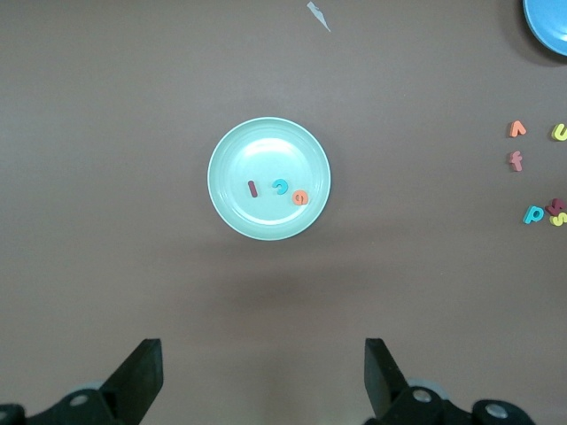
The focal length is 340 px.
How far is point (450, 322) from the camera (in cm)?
61.2
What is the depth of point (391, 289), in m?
0.60
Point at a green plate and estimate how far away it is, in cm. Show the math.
Location: (257, 146)
Opposite edges: (207, 178), (330, 178)
Size in pixels = 330 - 207 = 123 px
Actual size ≈ 19.8 cm
Distance = focal length * actual size / size in pixels = 340 * 19.8 / 123 = 54.7 cm
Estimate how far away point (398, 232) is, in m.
0.59
